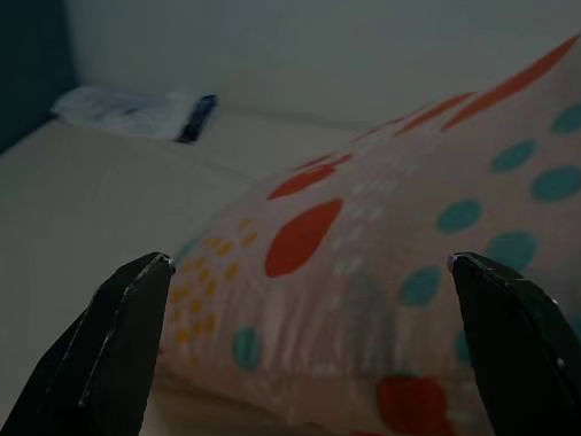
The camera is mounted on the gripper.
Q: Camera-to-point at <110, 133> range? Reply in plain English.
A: In camera coordinates, the point at <110, 133> has a depth of 0.852 m.
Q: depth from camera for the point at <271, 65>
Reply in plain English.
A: In camera coordinates, the point at <271, 65> has a depth of 0.862 m.
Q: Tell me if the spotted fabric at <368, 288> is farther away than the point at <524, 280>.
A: Yes.
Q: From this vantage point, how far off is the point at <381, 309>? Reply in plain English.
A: The point at <381, 309> appears at a camera distance of 0.151 m.
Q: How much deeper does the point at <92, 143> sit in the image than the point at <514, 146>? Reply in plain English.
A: The depth of the point at <92, 143> minus the depth of the point at <514, 146> comes out to 0.678 m.
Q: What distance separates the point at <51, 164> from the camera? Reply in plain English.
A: The distance from the camera to the point at <51, 164> is 0.790 m.
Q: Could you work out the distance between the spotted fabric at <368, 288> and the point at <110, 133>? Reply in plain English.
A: A string stretched from the spotted fabric at <368, 288> to the point at <110, 133> would measure 0.798 m.
